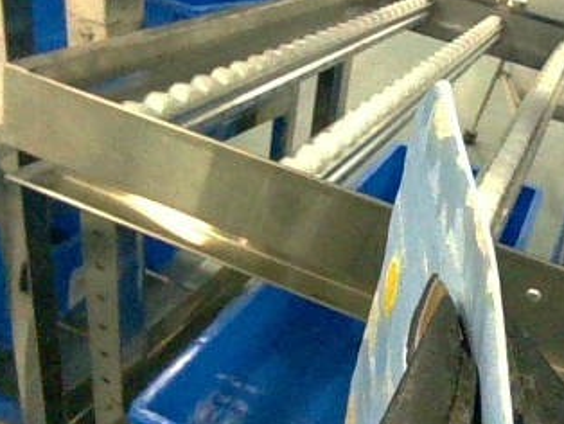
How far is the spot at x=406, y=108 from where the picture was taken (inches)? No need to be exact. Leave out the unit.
32

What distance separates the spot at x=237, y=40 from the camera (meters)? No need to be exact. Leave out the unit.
0.90

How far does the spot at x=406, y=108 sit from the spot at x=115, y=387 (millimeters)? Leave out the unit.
547

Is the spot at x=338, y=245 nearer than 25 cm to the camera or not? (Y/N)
N

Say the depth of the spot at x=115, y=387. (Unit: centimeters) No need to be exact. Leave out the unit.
103

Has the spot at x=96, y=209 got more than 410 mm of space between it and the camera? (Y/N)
Y

